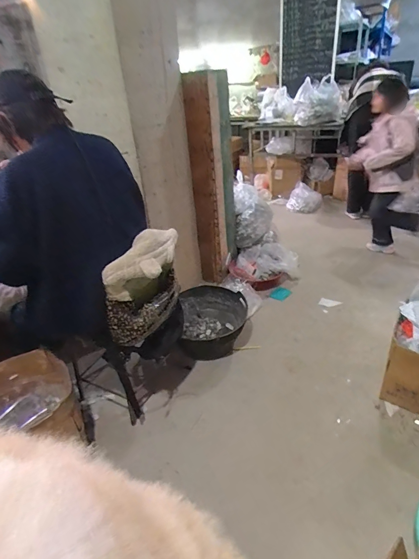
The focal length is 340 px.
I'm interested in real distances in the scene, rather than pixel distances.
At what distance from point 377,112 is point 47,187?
81.91 inches

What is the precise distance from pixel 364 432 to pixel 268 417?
1.188 ft

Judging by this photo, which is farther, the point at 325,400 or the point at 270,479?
the point at 325,400

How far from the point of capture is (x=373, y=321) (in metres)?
1.79

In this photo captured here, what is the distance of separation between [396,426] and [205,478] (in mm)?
752

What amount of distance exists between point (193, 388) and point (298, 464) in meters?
0.52

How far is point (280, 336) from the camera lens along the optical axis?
1.76 m

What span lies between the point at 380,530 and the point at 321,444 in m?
0.31

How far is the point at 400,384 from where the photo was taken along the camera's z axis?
1301 millimetres

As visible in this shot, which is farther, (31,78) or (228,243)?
(228,243)

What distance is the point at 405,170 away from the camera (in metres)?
2.19

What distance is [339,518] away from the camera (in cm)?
102.8

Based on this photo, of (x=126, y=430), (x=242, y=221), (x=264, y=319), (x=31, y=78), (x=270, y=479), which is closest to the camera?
(x=31, y=78)

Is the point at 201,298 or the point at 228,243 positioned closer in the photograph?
the point at 201,298

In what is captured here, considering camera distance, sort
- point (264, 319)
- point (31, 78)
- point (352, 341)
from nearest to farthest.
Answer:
point (31, 78), point (352, 341), point (264, 319)

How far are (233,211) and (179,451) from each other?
1.51 m

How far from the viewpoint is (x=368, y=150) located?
7.660ft

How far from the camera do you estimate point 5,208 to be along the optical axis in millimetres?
1101

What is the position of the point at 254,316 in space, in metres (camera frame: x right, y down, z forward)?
(0.251, 0.209, 1.921)

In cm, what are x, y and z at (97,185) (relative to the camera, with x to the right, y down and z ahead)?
(-38.0, -31.9, 116.2)

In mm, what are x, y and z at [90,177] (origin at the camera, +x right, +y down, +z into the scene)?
(-391, -335, 1120)

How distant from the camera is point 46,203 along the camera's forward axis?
1.12 metres

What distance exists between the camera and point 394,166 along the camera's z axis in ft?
7.05
